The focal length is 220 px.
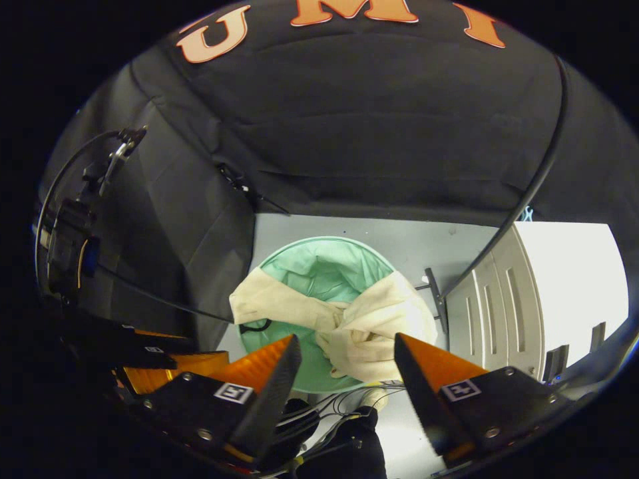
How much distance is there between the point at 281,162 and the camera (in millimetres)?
863

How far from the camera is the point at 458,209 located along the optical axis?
0.884 m

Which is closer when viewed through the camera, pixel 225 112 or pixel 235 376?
pixel 235 376

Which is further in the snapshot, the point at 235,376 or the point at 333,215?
the point at 333,215

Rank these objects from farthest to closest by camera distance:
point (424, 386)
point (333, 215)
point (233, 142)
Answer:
point (333, 215), point (233, 142), point (424, 386)

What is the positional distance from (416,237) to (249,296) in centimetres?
86.5

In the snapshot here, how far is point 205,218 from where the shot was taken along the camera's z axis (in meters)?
0.891

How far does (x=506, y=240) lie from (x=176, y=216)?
3.624 feet

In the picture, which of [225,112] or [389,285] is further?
[225,112]

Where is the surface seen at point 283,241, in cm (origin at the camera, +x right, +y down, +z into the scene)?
(-20.7, 1.0, 119.9)

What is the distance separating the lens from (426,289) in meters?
0.876

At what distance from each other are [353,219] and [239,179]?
0.652 meters

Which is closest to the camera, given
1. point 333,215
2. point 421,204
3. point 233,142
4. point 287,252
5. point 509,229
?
point 509,229

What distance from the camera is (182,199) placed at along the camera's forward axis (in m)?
0.757

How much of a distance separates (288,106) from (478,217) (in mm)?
1073

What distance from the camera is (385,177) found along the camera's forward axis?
32.68 inches

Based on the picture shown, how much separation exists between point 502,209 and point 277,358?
1199 mm

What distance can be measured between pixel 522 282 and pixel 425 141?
0.611 m

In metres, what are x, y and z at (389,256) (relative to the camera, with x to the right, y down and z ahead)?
(0.345, 0.096, 1.012)

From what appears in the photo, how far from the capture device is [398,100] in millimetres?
502

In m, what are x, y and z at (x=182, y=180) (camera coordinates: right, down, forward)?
(-0.598, -0.286, 0.748)

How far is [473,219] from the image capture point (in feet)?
3.028

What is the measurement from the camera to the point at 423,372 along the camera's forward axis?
3.16 inches
